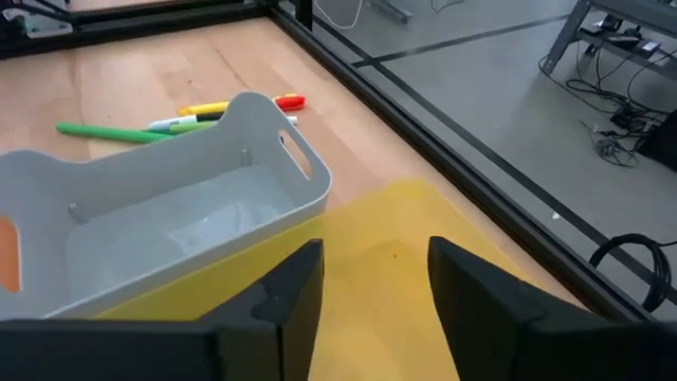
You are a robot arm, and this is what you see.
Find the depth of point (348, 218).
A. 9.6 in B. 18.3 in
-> A. 9.6 in
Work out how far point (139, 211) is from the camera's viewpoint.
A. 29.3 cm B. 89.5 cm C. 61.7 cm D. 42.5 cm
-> A. 29.3 cm
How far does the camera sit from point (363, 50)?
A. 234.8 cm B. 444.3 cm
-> A. 234.8 cm
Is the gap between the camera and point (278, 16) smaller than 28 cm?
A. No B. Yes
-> A. No
